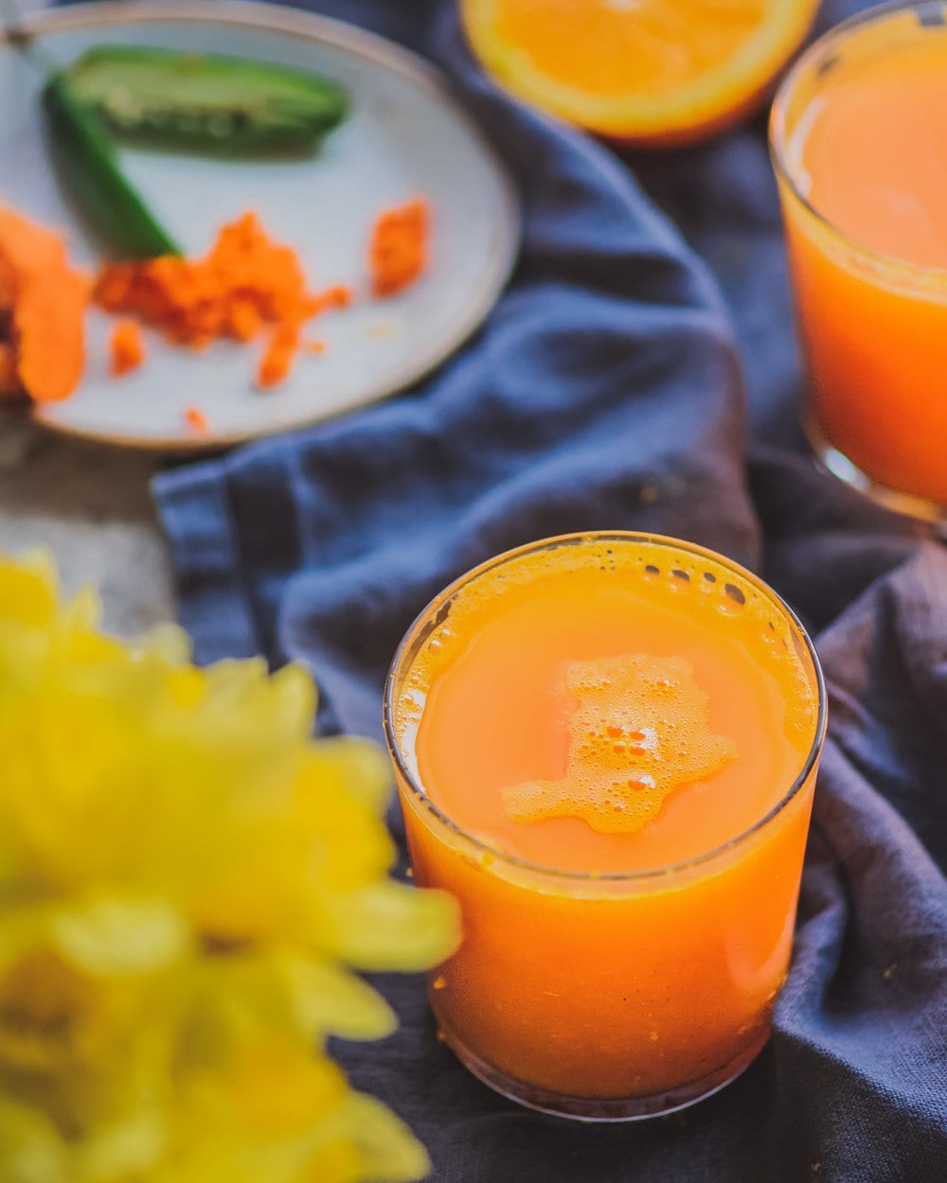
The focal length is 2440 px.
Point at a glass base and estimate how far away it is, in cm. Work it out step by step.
Pixel: (604, 1103)
Edge pixels: (464, 1066), (741, 1073)
Size in pixels = √((741 - 464)² + (1073 - 1066)²) = 277 px
True size ≈ 5.3 cm
Depth = focal length · true size / size in pixels = 2440 · 5.3 / 277 = 46.7 cm
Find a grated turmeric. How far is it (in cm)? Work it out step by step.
Pixel: (223, 296)
Edge pixels: (98, 284), (344, 306)
Size in pixels = √((344 - 98)² + (306 - 284)²) = 247 px
True size ≈ 6.2 cm
Depth = focal length · true size / size in pixels = 2440 · 6.2 / 247 = 61.2 cm
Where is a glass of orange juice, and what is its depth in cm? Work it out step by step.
Pixel: (607, 817)
Edge pixels: (602, 538), (612, 1120)
Size in pixels = √((612 - 602)² + (1120 - 538)²) = 582 px
True size ≈ 10.6 cm
Depth = focal length · true size / size in pixels = 2440 · 10.6 / 582 = 44.4 cm
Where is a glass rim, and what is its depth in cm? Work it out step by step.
Pixel: (602, 874)
Edge pixels: (386, 700), (827, 718)
Size in pixels = √((827 - 386)² + (718 - 700)²) = 441 px
True size ≈ 7.7 cm
Depth = focal length · true size / size in pixels = 2440 · 7.7 / 441 = 42.6 cm
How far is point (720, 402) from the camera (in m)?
0.569
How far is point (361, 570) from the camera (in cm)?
55.5
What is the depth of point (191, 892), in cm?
34.2
